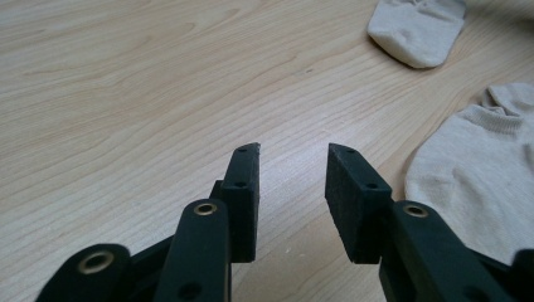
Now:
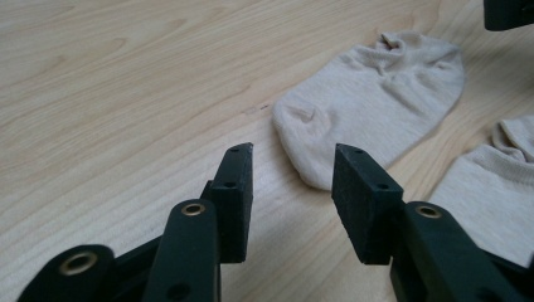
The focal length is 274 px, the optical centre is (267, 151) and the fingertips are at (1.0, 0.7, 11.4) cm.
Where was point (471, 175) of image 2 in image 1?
[461, 127]
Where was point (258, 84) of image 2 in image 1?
[303, 55]
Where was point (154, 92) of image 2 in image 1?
[222, 60]
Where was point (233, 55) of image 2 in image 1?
[280, 35]
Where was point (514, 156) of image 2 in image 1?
[496, 112]
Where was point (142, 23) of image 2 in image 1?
[206, 12]
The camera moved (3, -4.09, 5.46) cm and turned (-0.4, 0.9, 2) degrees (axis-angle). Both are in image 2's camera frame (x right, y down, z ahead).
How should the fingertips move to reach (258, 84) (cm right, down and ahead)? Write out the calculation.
In image 1: (303, 55)
Lens distortion: small
Corrected for the turn = (303, 55) rotated by (0.4, -0.9, -2) degrees = (295, 52)
Shift in x = 295 − 258 = 37 px
Pixels from centre = 295 − 267 = 28 px
Depth = (focal length × move right − pixels from centre × move ahead) / shift = (274 × 3 − 28 × 5.46) / 37 = (822 − 152.88) / 37 = 669.12 / 37 = 18.1 cm
Right of the camera = (x − centre x) × depth / focal length = (258 − 267) × 18.1 / 274 = -0.6 cm
Down from the camera = (y − centre y) × depth / focal length = (84 − 151) × 18.1 / 274 = -4.4 cm
From the fingertips = (right, down, depth) − fingertips = (-0.6, -4.4, 18.1) − (1.0, 0.7, 11.4) = (-1.6, -5.1, 6.7) cm
Between the fingers? no
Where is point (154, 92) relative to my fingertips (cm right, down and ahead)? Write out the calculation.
In image 1: (222, 60)
Lens distortion: small
Corrected for the turn = (222, 60) rotated by (0.4, -0.9, -2) degrees = (214, 59)
Shift in x = 214 − 154 = 60 px
Pixels from centre = 214 − 267 = -53 px
Depth = (focal length × move right − pixels from centre × move ahead) / shift = (274 × 3 − (-53) × 5.46) / 60 = (822 − (-289.38)) / 60 = 1111.38 / 60 = 18.5 cm
Right of the camera = (x − centre x) × depth / focal length = (154 − 267) × 18.5 / 274 = -7.6 cm
Down from the camera = (y − centre y) × depth / focal length = (92 − 151) × 18.5 / 274 = -4.0 cm
From the fingertips = (right, down, depth) − fingertips = (-7.6, -4.0, 18.5) − (1.0, 0.7, 11.4) = (-8.6, -4.7, 7.1) cm
Between the fingers? no
